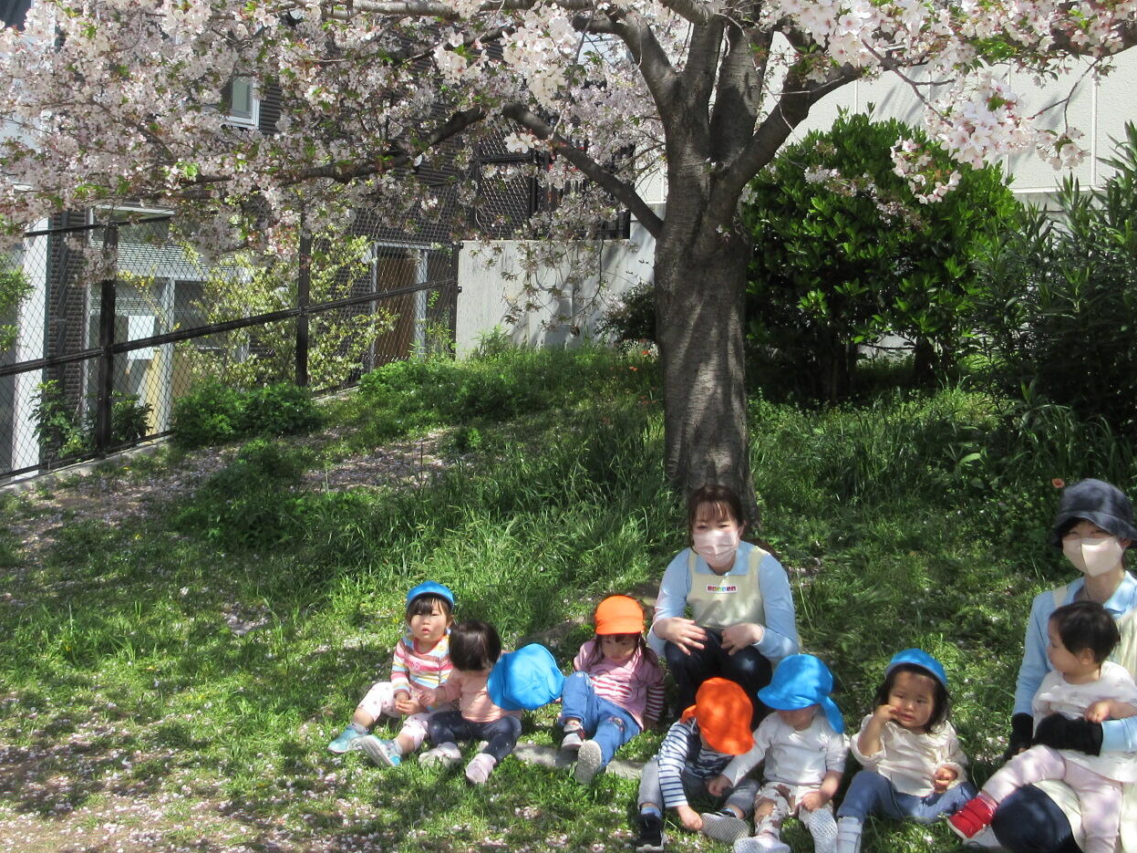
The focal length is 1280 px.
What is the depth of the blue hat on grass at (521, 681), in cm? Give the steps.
Opposite edges: (487, 680), (564, 679)
Actual size ≈ 27.5 cm
Apparent size = sqrt((564 - 487)^2 + (680 - 679)^2) = 77 px
Depth = focal length * actual size / apparent size = 1280 * 27.5 / 77 = 457.1 cm
